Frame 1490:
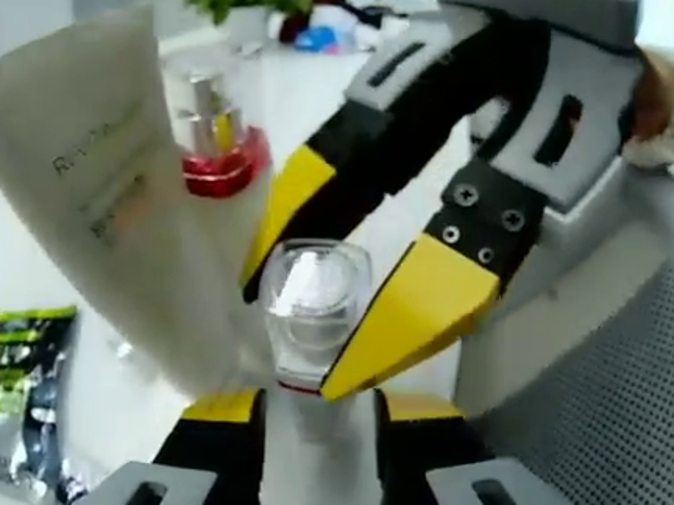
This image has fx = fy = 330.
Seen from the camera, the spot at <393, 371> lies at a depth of 7.3 cm.
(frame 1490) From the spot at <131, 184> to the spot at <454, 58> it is 10.1 cm.
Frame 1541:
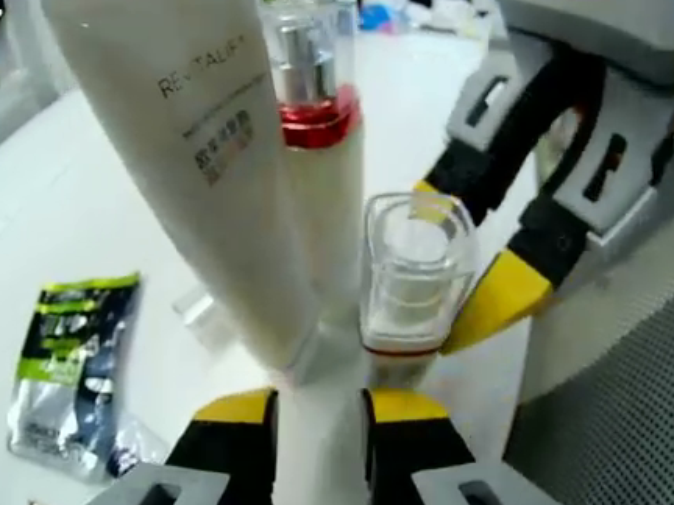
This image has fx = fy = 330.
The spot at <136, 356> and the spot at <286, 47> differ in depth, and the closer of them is the spot at <286, 47>.
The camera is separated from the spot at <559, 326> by 20.1 cm.
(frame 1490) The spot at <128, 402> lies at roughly 15.7 cm from the camera.
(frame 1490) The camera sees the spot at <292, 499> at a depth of 13.5 cm.
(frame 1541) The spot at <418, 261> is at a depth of 8.0 cm.
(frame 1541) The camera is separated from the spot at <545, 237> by 8.9 cm.
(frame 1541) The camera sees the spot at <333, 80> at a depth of 10.2 cm.
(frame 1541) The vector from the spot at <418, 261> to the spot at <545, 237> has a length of 4.6 cm.
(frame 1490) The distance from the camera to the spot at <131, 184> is 6.9 cm.
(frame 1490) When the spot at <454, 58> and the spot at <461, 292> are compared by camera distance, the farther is the spot at <454, 58>.
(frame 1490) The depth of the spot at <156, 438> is 14.6 cm.
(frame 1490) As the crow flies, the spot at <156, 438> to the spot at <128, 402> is 3.0 cm.
